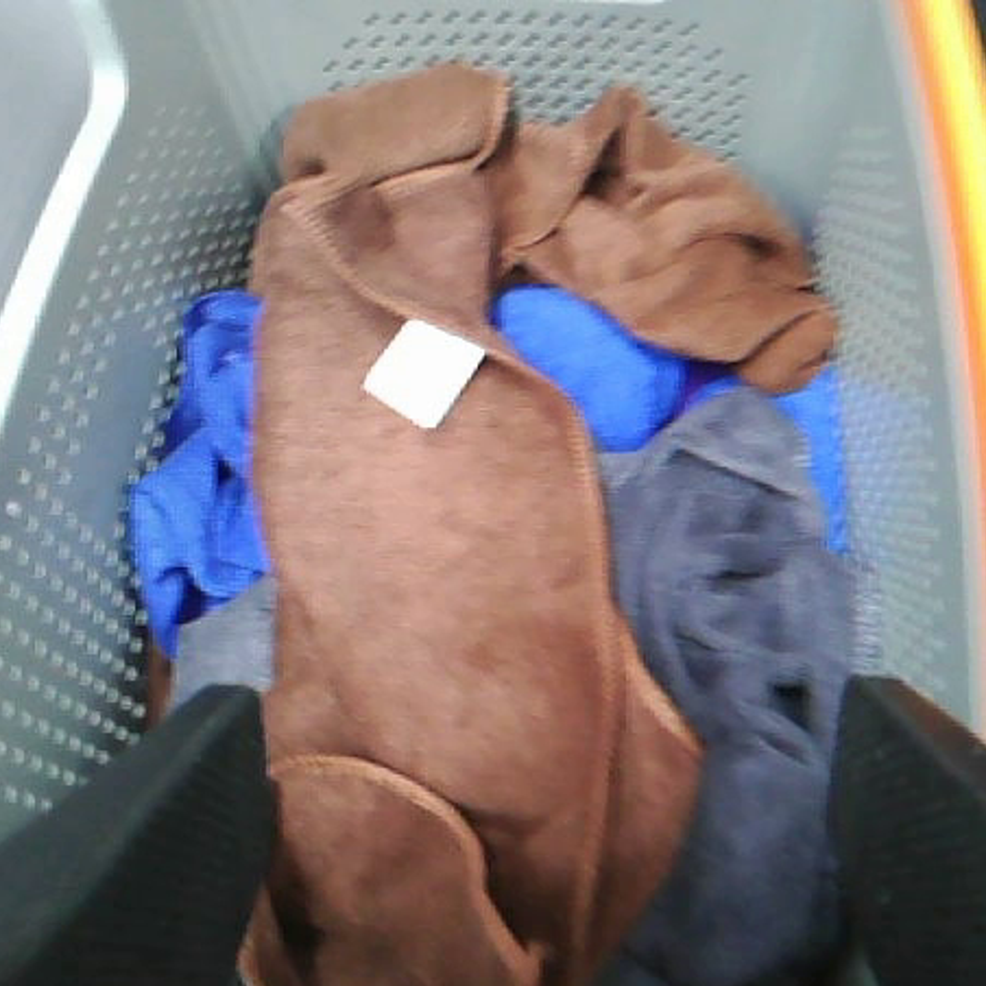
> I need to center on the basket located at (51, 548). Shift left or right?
Left, as far as I can tell.
